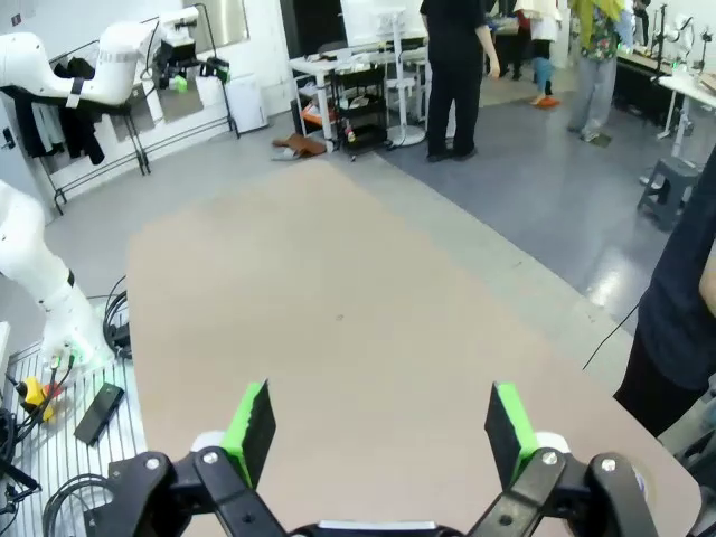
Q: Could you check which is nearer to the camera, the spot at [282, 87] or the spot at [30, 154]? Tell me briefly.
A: The spot at [30, 154] sits closer.
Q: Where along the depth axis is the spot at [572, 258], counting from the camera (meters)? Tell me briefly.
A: 2.0 meters.
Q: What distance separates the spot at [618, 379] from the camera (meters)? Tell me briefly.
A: I'd say 1.4 meters.
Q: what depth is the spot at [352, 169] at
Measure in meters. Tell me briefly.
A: Somewhere near 2.9 meters.
